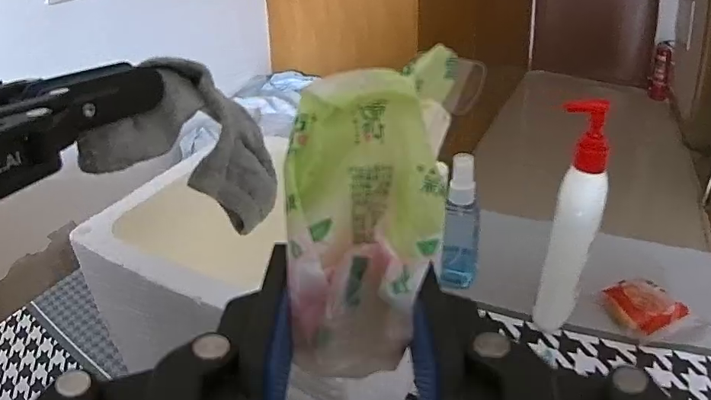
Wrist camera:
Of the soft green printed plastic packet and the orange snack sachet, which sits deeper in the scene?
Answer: The orange snack sachet.
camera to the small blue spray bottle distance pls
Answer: 40.0 cm.
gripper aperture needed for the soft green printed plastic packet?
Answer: 3.6 cm.
